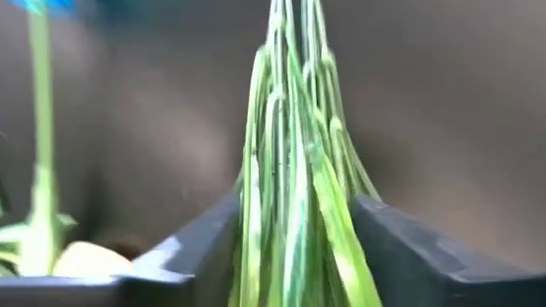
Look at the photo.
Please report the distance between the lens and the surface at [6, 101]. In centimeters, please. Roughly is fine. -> Roughly 21 cm.
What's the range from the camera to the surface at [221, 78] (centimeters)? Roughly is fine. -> Roughly 19 cm.
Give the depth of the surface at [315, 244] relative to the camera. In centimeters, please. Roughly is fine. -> Roughly 10 cm.
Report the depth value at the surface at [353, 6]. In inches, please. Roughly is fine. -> Roughly 7 in.
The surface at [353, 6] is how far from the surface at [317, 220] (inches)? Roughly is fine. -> Roughly 5 in.
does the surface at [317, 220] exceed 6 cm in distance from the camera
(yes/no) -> Yes.
